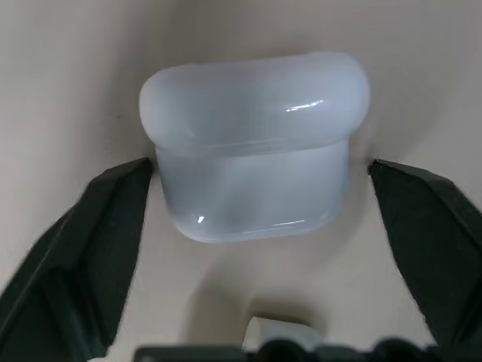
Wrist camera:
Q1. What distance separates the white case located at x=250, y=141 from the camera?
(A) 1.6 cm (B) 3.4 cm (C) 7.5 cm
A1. (C) 7.5 cm

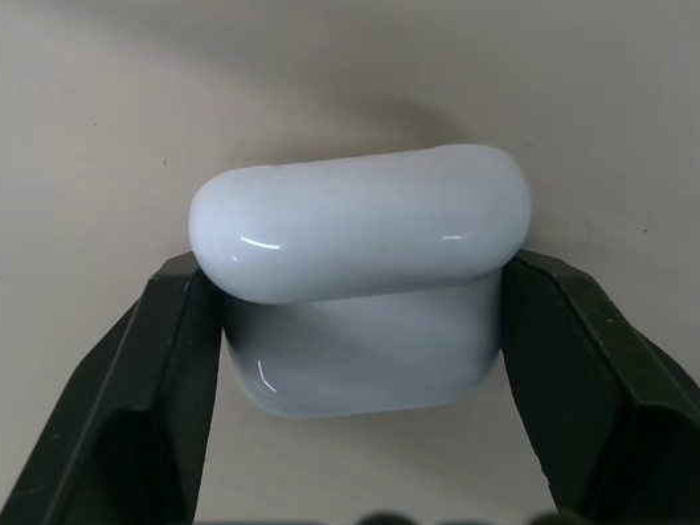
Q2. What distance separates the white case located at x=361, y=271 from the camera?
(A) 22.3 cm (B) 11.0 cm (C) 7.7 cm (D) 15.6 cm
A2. (C) 7.7 cm

